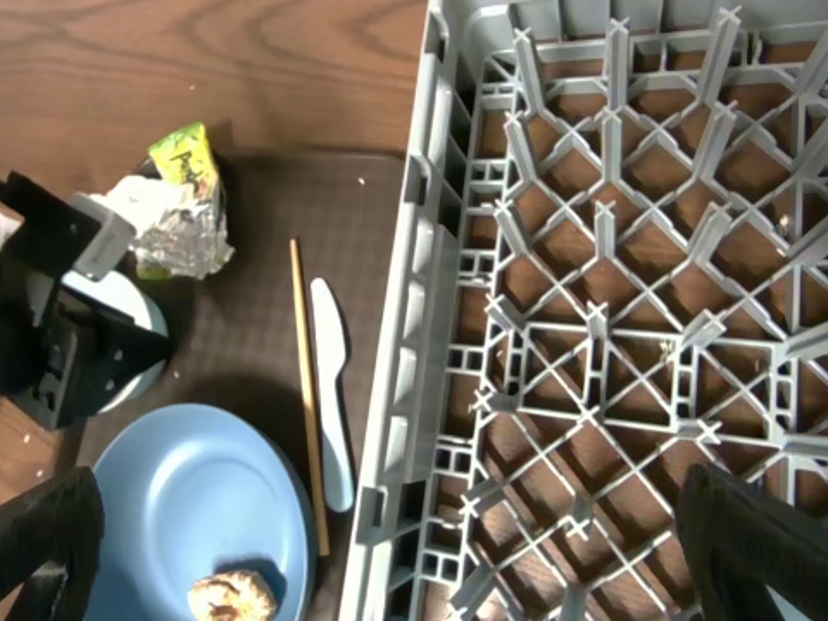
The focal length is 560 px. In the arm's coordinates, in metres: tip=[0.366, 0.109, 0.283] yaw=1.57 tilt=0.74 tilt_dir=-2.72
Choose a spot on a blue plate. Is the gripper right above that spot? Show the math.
Blue plate: at (200, 490)
Going straight down, the gripper lands at: (553, 461)
Offset right in the image ≈ -0.270 m
Offset up in the image ≈ -0.027 m
Image right, in the arm's axes = (cos(yaw), sin(yaw)) = (cos(1.57), sin(1.57)) = (0.001, 1.000)
Image up, in the arm's axes = (-sin(yaw), cos(yaw)) = (-1.000, 0.001)
Move = offset right × image right + offset up × image up = -0.270 × (0.001, 1.000) + (-0.027) × (-1.000, 0.001) = (0.027, -0.270) m
Target = tip + move = (0.366, 0.109) + (0.027, -0.270) = (0.393, -0.161) m
Distance to move = √(0.027² + (-0.270)²) = 0.271 m
Lined up (within 0.02 m)? 0.271 ≥ 0.02, so no
